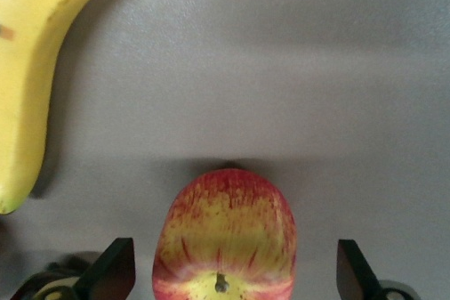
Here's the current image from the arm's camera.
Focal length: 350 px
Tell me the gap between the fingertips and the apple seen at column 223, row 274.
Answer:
2 cm
